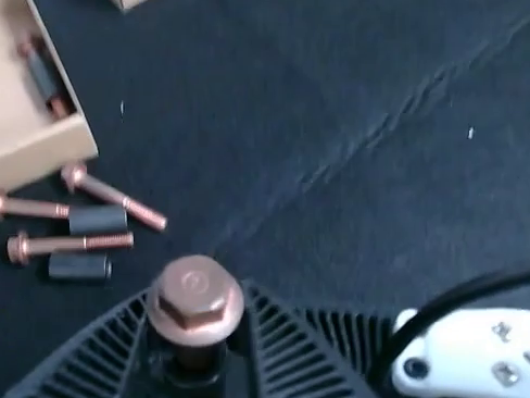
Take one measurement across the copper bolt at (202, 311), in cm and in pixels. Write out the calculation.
True size ~ 2.1 cm
Edges: (162, 271), (226, 336)
Size in pixels = sqrt((226 - 162)**2 + (336 - 271)**2) = 91 px
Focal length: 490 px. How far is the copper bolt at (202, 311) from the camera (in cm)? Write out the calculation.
Distance = focal length * true size / size in pixels = 490 * 2.1 / 91 = 11.3 cm
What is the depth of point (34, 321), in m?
0.291
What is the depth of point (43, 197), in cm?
31.1
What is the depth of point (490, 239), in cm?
30.3
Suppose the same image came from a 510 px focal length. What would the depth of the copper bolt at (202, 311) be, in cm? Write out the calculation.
Distance = focal length * true size / size in pixels = 510 * 2.1 / 91 = 11.8 cm
